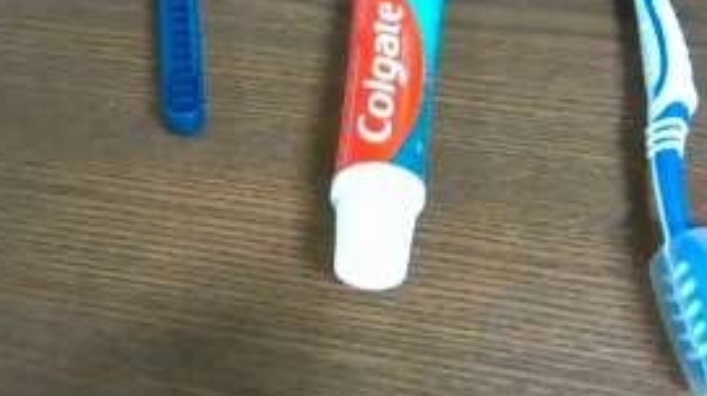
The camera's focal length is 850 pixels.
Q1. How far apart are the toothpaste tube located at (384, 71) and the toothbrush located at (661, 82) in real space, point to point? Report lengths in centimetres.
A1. ~7.1cm

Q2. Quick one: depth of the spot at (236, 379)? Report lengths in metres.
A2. The camera is 0.189m from the spot at (236, 379).

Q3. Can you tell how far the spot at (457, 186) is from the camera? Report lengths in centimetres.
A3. The camera is 22.1cm from the spot at (457, 186).

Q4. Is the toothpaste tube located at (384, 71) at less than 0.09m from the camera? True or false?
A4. False.

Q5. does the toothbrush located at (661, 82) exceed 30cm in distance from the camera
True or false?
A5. False.

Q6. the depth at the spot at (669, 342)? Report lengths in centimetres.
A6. It's about 20.4cm away.

